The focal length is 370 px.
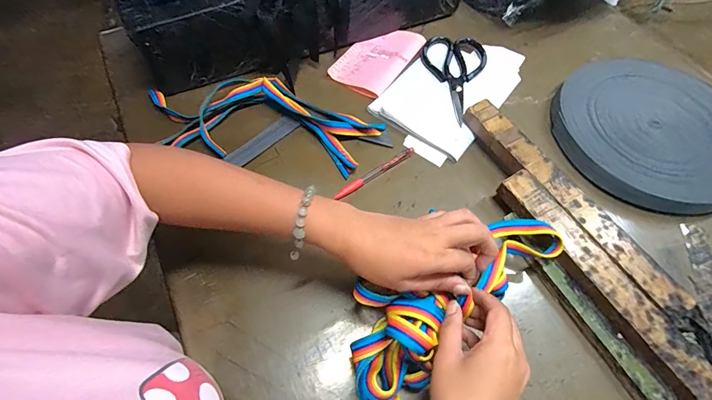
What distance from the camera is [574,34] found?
0.70 m

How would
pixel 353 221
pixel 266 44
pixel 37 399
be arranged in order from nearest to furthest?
pixel 37 399 → pixel 353 221 → pixel 266 44

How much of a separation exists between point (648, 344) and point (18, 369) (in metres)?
0.49

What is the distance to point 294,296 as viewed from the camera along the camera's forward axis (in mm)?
418

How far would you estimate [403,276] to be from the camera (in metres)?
0.32

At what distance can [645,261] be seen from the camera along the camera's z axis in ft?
1.30

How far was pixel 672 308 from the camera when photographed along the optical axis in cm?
37.1

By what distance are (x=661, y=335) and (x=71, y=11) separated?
2.423ft

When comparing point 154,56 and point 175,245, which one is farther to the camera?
point 154,56

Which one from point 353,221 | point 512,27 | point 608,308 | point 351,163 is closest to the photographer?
point 353,221

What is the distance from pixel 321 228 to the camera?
31.9 cm

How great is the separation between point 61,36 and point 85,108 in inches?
4.93

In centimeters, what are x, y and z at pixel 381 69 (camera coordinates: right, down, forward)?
(4.1, -20.7, 58.9)

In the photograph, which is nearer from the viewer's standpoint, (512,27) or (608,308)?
(608,308)

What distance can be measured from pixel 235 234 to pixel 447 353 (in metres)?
0.27

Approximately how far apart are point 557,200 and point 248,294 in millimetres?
373

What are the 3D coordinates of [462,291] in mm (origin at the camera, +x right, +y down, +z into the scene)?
(95, 81, 329)

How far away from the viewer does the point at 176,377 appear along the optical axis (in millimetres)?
251

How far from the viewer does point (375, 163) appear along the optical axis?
499mm

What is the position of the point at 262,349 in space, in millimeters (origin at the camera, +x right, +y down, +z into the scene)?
(-98, 157, 388)

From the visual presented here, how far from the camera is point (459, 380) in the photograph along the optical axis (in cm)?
27.5

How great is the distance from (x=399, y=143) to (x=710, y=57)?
3.985 ft

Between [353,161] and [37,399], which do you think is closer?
[37,399]
